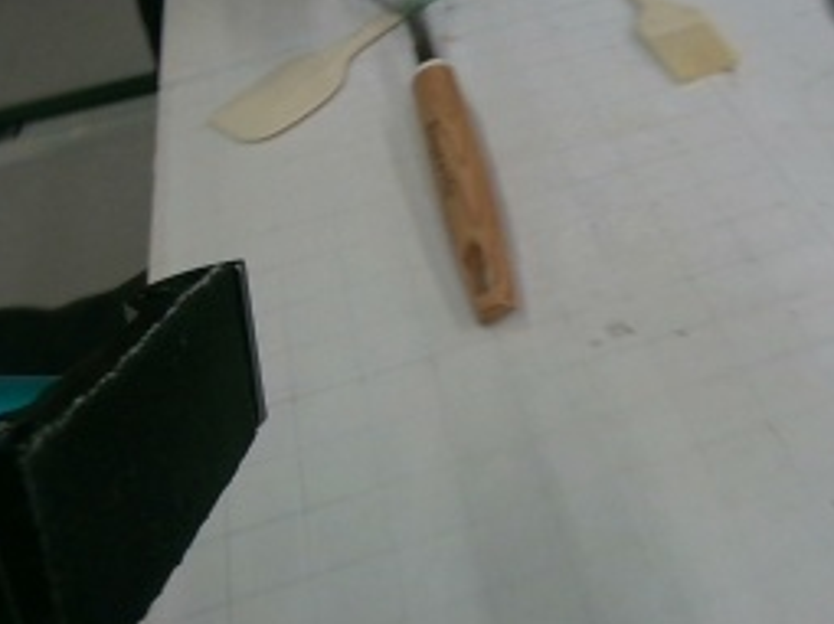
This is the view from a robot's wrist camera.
width of the wooden handle seen at (456, 145) in scene: 20 mm.
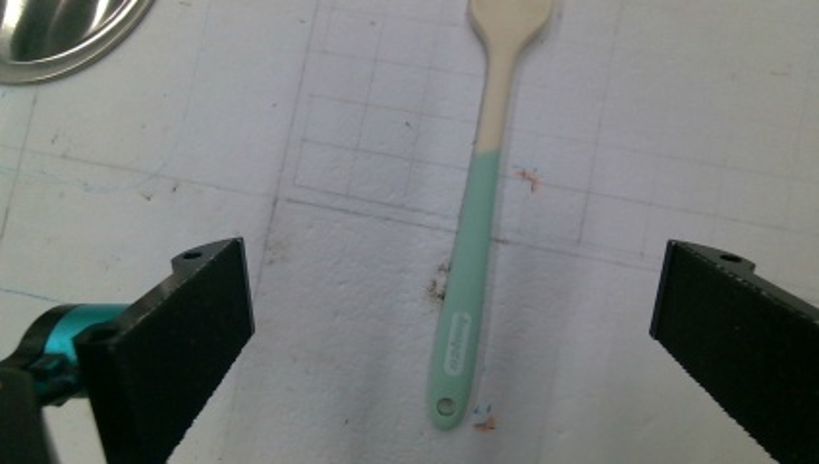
width of the green handle in scene: 14 mm.
